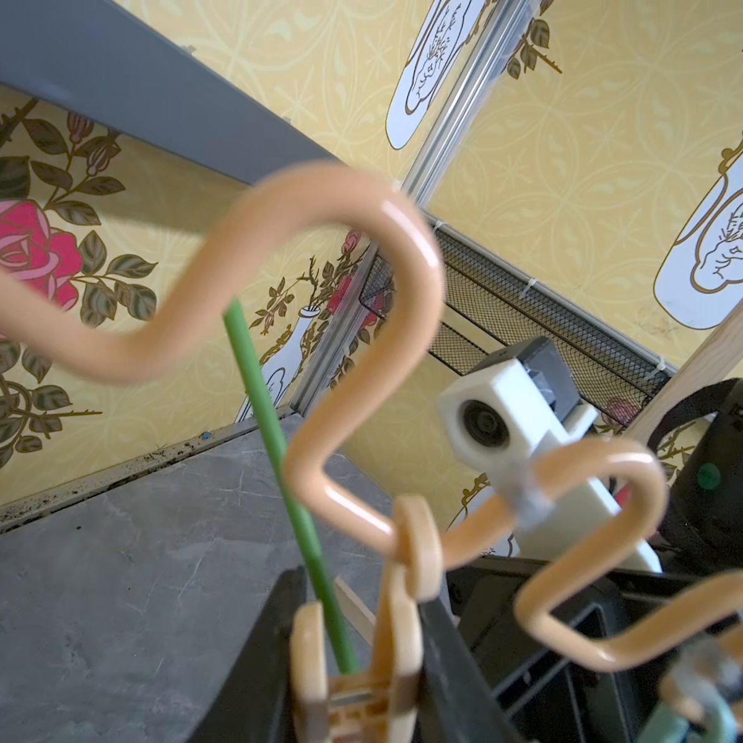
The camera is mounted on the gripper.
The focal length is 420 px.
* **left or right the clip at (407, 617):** right
